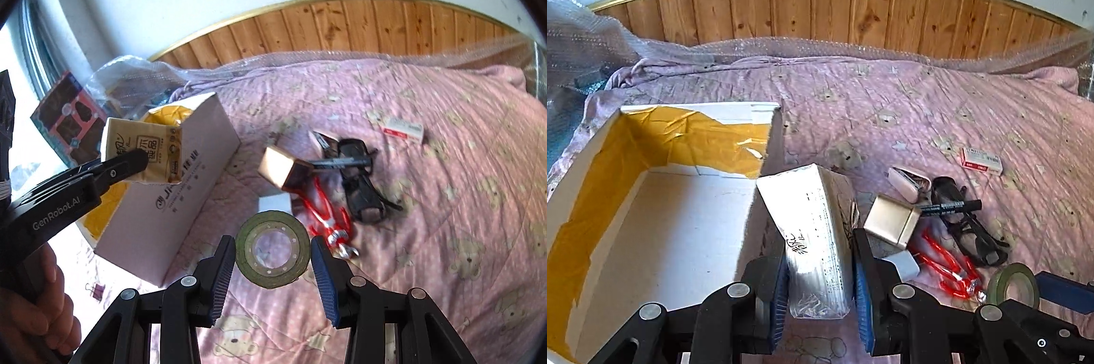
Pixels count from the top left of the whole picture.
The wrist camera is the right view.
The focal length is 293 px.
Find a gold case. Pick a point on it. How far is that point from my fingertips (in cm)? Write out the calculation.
Where the fingertips would meet: at (819, 235), depth: about 13.1 cm
Gold case: at (892, 221), depth: about 29.1 cm
Forward = object depth - fingertip depth = 29.1 - 13.1 = 16.0 cm
Right of the fingertips: about 7.5 cm
Down from the fingertips: about 2.8 cm
Total distance = sqrt(forward^2 + right^2 + down^2) = sqrt(16.0^2 + 7.5^2 + 2.8^2) = 17.9 cm
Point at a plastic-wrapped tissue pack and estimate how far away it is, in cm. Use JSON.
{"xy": [815, 236], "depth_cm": 9.1}
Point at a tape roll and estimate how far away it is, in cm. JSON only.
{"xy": [1012, 284], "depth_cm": 15.9}
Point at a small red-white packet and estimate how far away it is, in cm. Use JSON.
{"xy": [981, 161], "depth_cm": 40.4}
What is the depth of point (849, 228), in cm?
11.0
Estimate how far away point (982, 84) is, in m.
0.648
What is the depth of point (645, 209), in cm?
34.1
